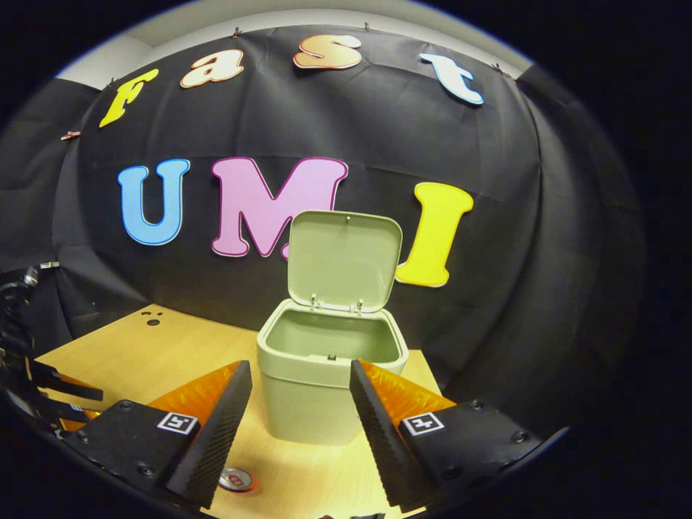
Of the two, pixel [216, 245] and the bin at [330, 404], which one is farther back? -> Pixel [216, 245]
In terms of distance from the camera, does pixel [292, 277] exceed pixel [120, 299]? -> Nope
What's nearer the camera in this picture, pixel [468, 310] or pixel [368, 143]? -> Pixel [368, 143]
